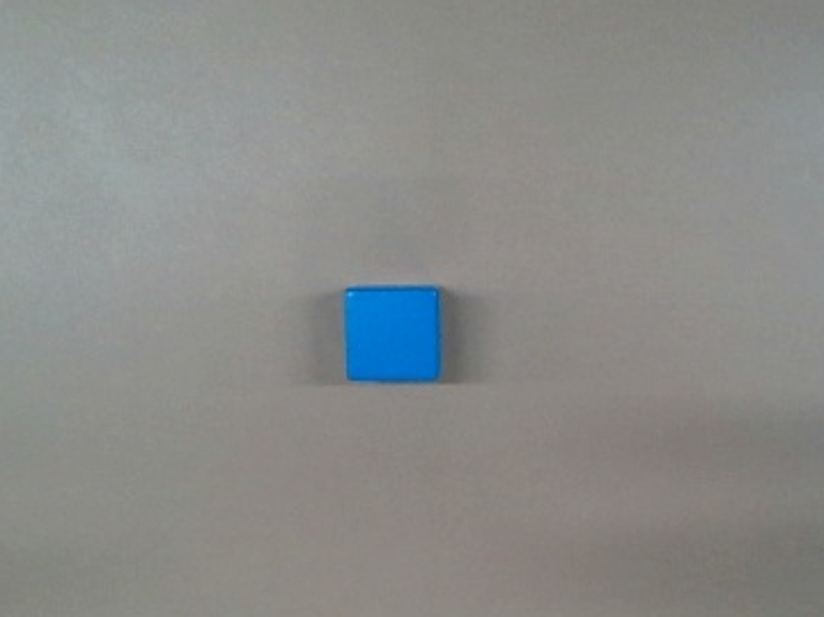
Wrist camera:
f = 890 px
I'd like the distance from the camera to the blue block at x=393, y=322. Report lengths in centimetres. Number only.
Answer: 47.4
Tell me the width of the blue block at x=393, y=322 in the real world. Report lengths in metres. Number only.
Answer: 0.050
